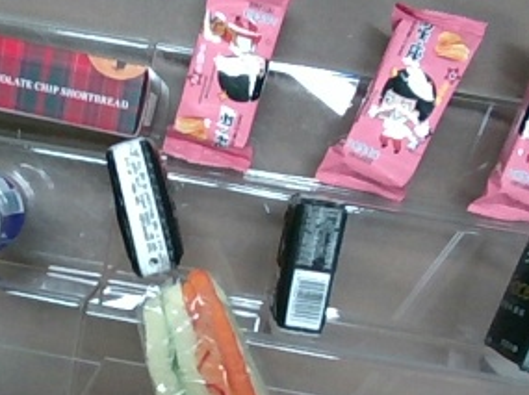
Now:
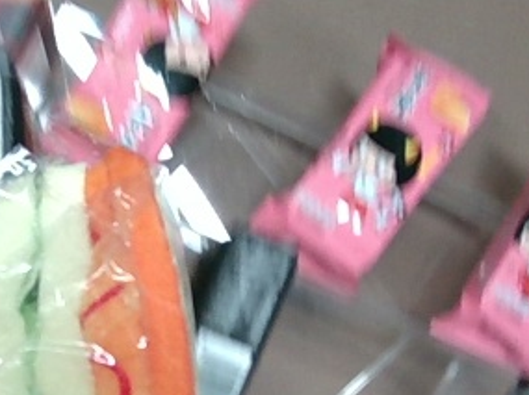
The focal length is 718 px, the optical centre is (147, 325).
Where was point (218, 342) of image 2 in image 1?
[306, 272]
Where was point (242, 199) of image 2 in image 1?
[311, 140]
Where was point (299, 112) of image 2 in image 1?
[344, 63]
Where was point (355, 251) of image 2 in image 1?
[397, 168]
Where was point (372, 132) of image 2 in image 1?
[394, 83]
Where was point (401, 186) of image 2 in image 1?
[424, 116]
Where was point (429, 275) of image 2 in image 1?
[471, 159]
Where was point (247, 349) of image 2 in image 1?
[326, 272]
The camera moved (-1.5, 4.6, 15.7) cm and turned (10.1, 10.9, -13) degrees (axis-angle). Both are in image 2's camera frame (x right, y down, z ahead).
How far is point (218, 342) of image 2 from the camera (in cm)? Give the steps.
Same point in image 1: (306, 272)
Lens distortion: small
With the camera's turn undone = (306, 272) rotated by (-10.1, -10.9, 13) degrees = (162, 419)
Disparity in y = 419 - 342 = 77 px
Pixels from centre = 419 - 325 = 94 px
Depth = (focal length * move down - pixels from centre * move ahead) / disparity = (718 * 4.6 - 94 * 15.7) / 77 = (3302.8 - 1475.8) / 77 = 1827 / 77 = 23.7 cm
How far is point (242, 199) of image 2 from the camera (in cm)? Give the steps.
Same point in image 1: (311, 140)
Lens distortion: small
With the camera's turn undone = (311, 140) rotated by (-10.1, -10.9, 13) degrees = (191, 297)
Disparity in y = 297 - 199 = 98 px
Pixels from centre = 297 - 325 = -28 px
Depth = (focal length * move down - pixels from centre * move ahead) / disparity = (718 * 4.6 - (-28) * 15.7) / 98 = (3302.8 - (-439.6)) / 98 = 3742.4 / 98 = 38.2 cm
